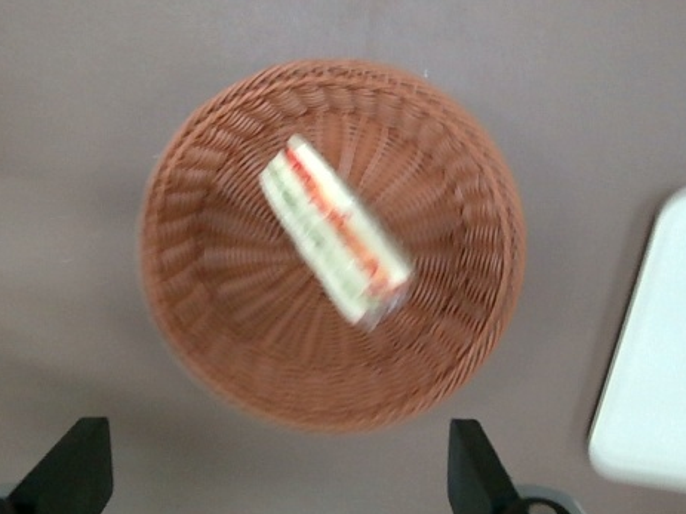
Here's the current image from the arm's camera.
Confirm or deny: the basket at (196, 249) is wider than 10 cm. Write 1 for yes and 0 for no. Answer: 1
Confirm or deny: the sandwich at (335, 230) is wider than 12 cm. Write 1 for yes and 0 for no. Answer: 0
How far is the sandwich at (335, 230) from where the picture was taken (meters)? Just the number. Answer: 0.388
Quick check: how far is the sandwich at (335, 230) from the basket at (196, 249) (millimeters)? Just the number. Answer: 146
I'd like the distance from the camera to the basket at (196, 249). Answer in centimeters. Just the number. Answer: 47.7
